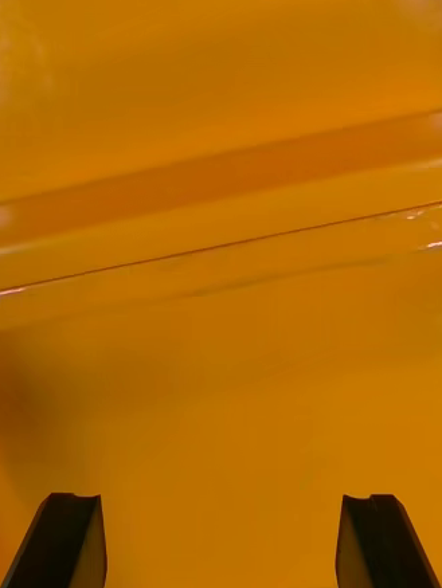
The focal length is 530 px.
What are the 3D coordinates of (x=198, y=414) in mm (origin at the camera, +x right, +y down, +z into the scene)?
(-12, 61, 278)

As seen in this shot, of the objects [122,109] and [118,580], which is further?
[118,580]

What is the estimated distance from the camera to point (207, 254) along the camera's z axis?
0.177m

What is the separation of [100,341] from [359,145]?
5.96 inches

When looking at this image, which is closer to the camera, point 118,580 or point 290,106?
point 290,106

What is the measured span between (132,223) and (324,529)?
223 mm

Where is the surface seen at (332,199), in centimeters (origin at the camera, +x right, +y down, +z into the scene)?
(3.6, -3.0, 16.8)

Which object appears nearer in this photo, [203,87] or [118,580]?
[203,87]

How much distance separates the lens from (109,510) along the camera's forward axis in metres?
0.305

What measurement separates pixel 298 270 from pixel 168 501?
0.597ft

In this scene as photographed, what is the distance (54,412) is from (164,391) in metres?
0.059

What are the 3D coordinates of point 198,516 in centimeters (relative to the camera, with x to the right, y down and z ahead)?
(-1.3, 12.4, 30.6)

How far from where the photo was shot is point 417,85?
0.212 m

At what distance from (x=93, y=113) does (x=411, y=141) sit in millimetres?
129

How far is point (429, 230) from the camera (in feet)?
0.562

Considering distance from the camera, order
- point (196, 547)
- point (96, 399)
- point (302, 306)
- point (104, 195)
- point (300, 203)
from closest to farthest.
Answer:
point (300, 203), point (104, 195), point (302, 306), point (96, 399), point (196, 547)

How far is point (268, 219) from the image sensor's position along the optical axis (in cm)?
17.2

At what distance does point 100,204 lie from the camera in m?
0.202

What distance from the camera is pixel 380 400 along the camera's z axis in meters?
0.273

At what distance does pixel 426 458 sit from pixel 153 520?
15.4 cm

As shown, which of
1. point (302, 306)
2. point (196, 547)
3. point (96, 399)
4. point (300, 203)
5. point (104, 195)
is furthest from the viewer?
point (196, 547)

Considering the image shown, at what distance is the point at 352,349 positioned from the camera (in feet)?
0.858

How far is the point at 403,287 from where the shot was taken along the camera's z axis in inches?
9.75
